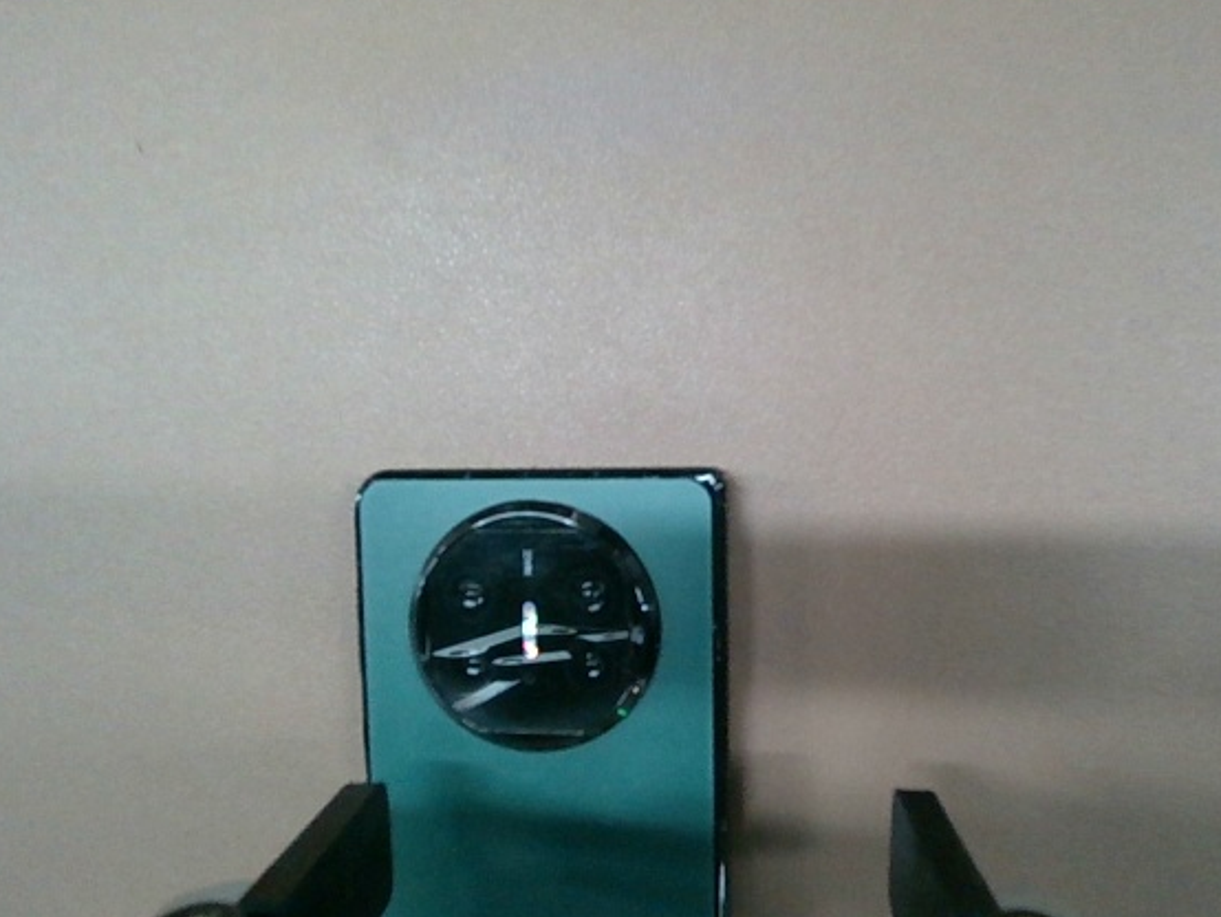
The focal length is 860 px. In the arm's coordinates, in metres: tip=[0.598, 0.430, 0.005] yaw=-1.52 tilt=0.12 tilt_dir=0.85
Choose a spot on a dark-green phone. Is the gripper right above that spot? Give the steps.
Dark-green phone: pixel (545, 739)
Going straight down, the gripper lands at: (648, 809)
Offset right in the picture ≈ -0.019 m
Offset up in the picture ≈ 0.015 m
Picture right, in the arm's axes = (cos(yaw), sin(yaw)) = (cos(-1.52), sin(-1.52)) = (0.051, -0.999)
Picture up, in the arm's axes = (-sin(yaw), cos(yaw)) = (0.999, 0.051)
Move = offset right × picture right + offset up × picture up = -0.019 × (0.051, -0.999) + 0.015 × (0.999, 0.051) = (0.014, 0.020) m
Goal = tip + move = (0.598, 0.430) + (0.014, 0.020) = (0.612, 0.450) m
Length of the move = √(0.014² + 0.020²) = 0.024 m
Lined up (within 0.02 m)? 0.024 ≥ 0.02, so no
